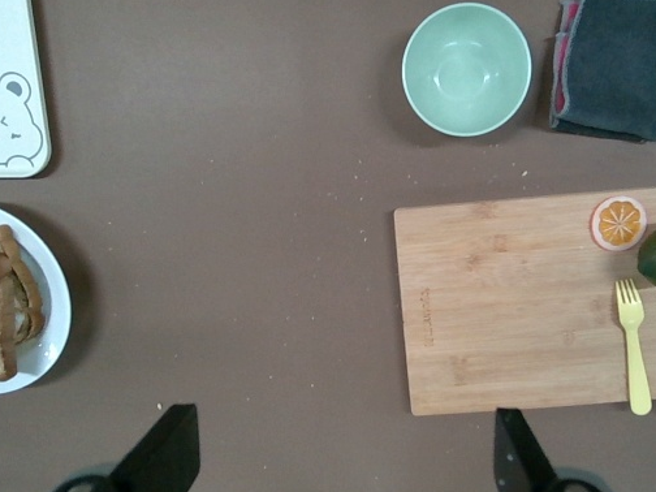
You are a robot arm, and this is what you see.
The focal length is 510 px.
How far away from the fingertips is the cutting board at x=509, y=315? Measure in cm.
41.3

